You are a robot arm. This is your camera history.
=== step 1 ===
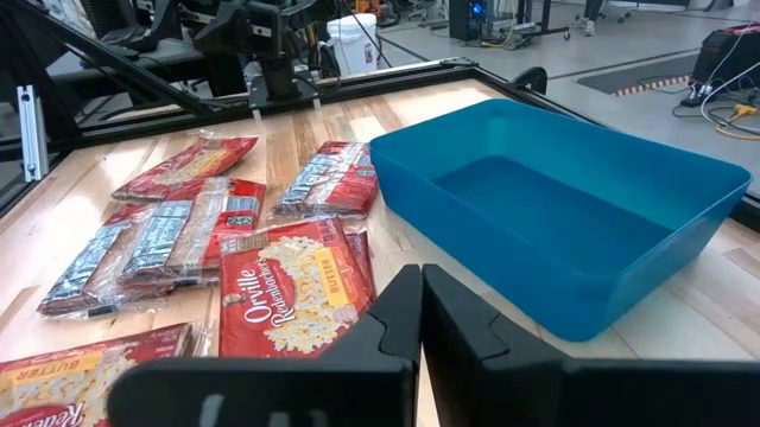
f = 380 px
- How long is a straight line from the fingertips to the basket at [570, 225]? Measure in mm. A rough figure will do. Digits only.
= 280
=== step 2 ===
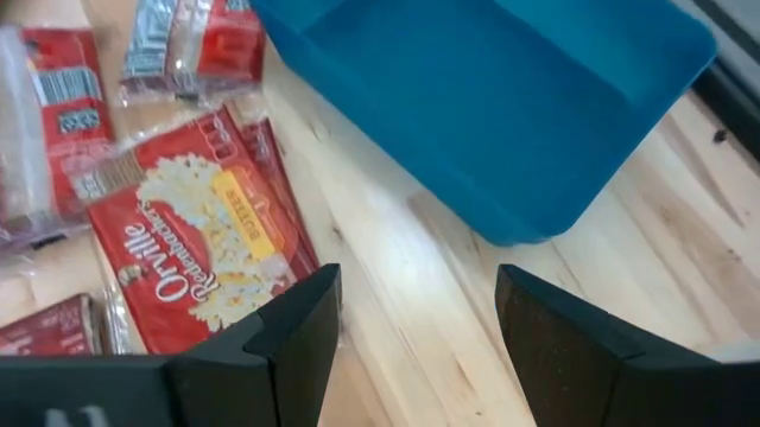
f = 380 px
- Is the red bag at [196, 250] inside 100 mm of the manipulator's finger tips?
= No
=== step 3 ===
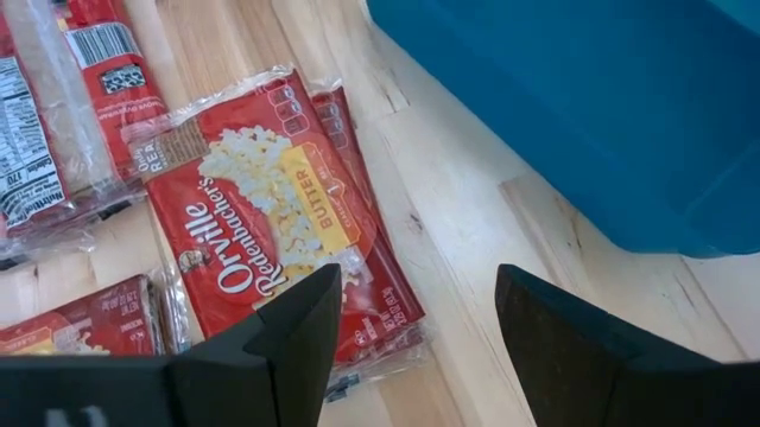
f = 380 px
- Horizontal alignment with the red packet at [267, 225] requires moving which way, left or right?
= left
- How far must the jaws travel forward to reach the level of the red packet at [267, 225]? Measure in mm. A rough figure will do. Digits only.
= 89
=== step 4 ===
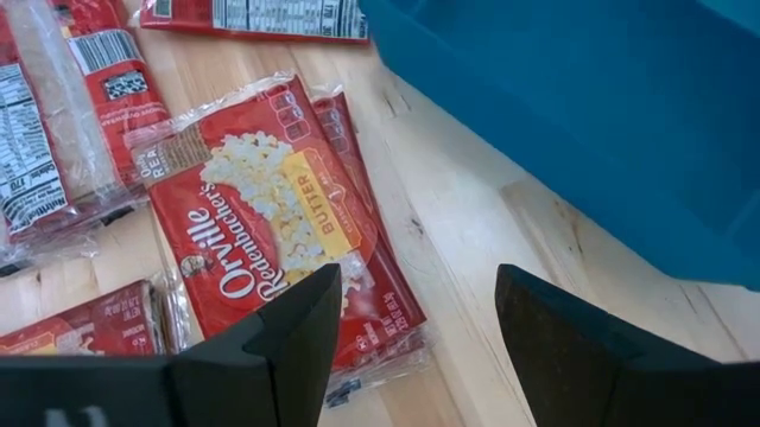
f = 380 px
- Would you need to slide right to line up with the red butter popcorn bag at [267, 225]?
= No
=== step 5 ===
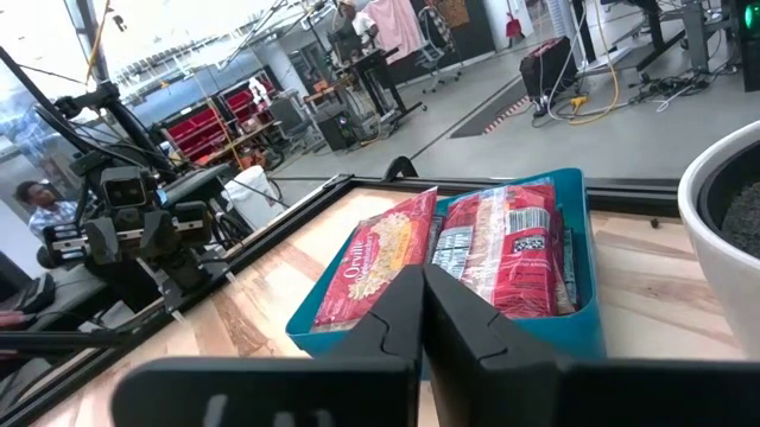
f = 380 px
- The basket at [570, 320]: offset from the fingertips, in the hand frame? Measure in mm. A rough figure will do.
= right: 101, down: 83, forward: 94
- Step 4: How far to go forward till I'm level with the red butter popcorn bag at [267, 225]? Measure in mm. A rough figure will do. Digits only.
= 91
